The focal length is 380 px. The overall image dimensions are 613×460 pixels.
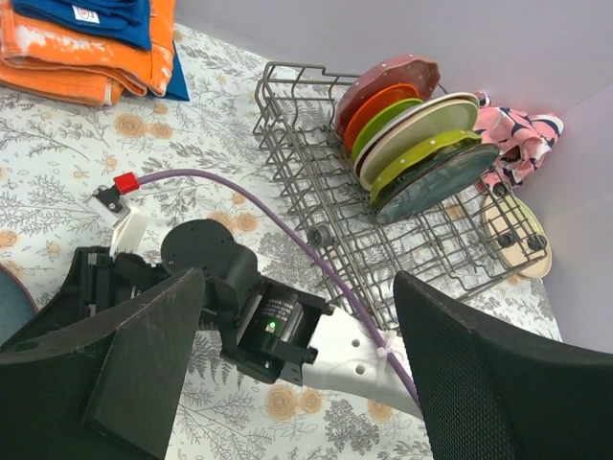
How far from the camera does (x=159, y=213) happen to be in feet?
1.561

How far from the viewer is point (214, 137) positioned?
56.6 cm

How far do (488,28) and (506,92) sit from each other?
0.187m

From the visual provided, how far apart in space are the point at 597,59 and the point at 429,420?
96.2 centimetres

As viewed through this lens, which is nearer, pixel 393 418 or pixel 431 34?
pixel 393 418

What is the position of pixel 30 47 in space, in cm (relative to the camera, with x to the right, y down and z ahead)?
(-30.3, -21.0, 41.9)

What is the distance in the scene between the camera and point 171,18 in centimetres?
56.7

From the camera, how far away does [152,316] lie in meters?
0.101

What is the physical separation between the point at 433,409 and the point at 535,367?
0.054 m

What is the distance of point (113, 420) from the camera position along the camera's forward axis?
8.1 centimetres

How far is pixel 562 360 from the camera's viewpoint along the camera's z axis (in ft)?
0.202

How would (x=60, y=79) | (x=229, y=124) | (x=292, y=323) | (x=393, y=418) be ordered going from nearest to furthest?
(x=292, y=323) → (x=60, y=79) → (x=393, y=418) → (x=229, y=124)

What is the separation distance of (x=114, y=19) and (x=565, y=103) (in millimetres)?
941

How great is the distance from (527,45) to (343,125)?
431mm

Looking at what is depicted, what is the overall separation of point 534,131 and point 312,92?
47.6 cm

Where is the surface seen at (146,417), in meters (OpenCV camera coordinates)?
(-0.040, 0.048, 0.097)

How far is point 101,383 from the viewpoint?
7.6 centimetres

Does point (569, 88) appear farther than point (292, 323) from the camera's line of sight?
Yes

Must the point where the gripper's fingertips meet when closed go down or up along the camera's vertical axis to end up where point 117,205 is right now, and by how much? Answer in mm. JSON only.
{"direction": "up", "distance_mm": 44}

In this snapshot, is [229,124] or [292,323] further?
[229,124]

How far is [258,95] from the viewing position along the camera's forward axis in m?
0.598

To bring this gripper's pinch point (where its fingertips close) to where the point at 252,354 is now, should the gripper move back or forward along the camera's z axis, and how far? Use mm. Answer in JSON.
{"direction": "forward", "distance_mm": 171}

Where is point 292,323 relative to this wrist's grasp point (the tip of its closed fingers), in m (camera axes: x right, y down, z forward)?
(-0.004, 0.059, 0.172)

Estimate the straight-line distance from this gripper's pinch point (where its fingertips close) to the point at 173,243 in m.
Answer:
0.168

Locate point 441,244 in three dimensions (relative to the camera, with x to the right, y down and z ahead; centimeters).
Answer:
(26.0, 2.1, 68.7)

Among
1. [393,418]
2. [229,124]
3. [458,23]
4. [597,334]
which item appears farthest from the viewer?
[597,334]

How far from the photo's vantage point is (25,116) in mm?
448
